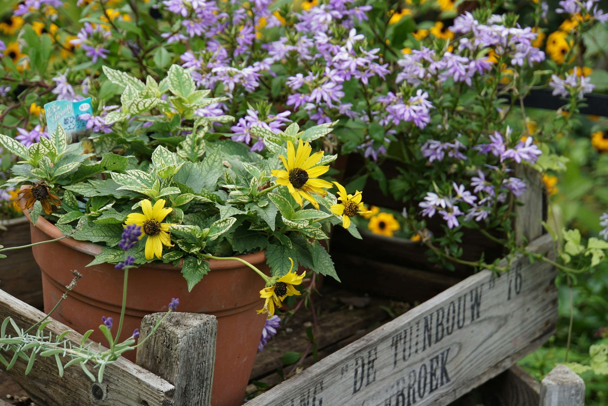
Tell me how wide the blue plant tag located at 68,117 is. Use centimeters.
5.3 centimeters
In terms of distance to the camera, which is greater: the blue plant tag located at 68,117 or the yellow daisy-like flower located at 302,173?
The blue plant tag
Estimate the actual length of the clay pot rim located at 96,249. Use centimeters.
26.0 centimeters
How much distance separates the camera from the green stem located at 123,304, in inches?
31.6 inches
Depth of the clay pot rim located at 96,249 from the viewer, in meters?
0.905 meters
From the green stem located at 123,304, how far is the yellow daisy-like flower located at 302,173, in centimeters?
22.9 centimeters
